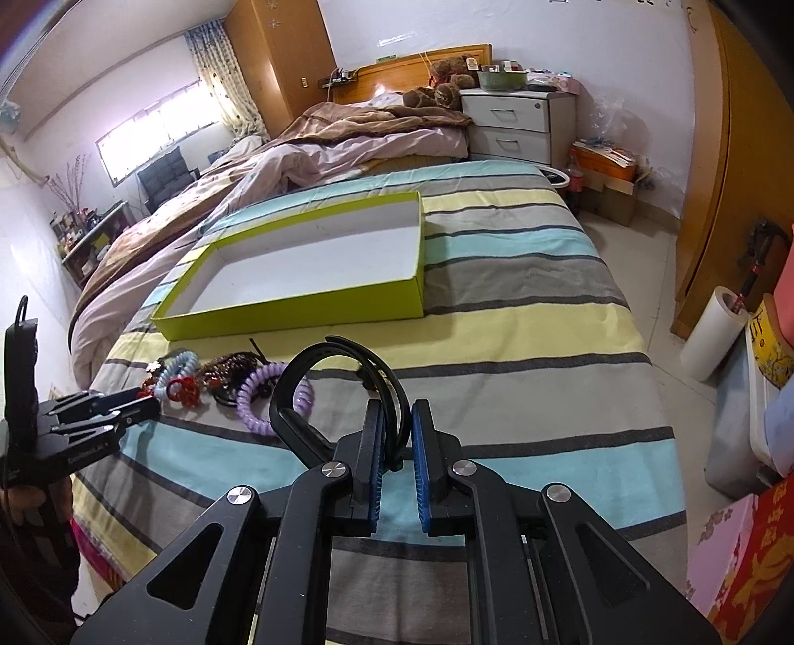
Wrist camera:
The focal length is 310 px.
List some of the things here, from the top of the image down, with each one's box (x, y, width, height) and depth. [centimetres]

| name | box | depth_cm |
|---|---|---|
| brown teddy bear | [403, 55, 76, 55] | 107.6 |
| white drawer cabinet | [461, 89, 115, 79] | 87.9 |
| brown blanket | [69, 103, 402, 240] | 159.8 |
| orange cardboard box | [573, 142, 63, 40] | 97.4 |
| green and white box | [152, 192, 272, 149] | 27.5 |
| brown beaded hair tie | [196, 338, 77, 69] | 18.8 |
| purple spiral hair tie | [237, 362, 77, 74] | 17.9 |

